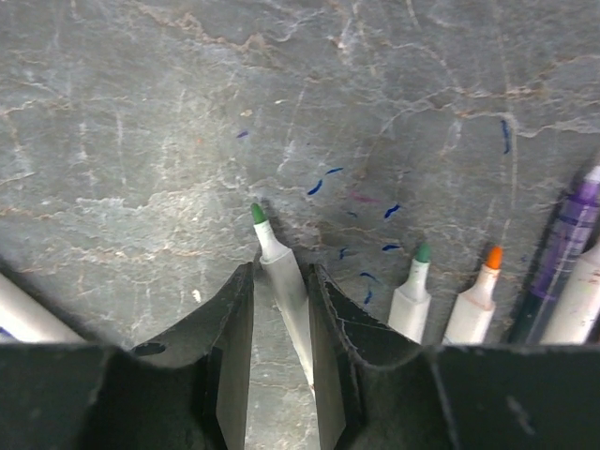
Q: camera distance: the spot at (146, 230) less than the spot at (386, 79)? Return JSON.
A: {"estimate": false}
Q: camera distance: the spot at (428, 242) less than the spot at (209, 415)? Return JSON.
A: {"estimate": false}
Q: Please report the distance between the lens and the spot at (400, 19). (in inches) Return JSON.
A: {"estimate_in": 4.9}
